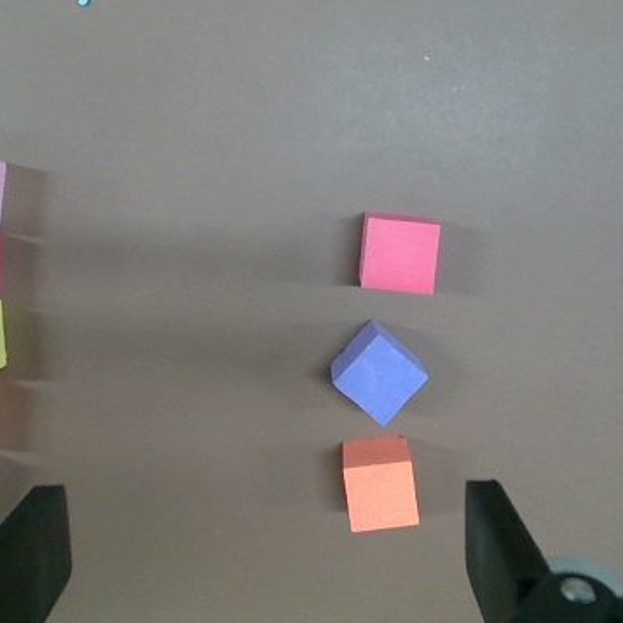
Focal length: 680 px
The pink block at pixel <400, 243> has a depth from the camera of 0.55m.
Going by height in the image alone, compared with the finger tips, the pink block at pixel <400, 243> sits higher.
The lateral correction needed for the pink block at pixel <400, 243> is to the right.
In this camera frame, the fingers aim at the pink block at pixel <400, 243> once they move up.
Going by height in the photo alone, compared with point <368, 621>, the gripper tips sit higher.
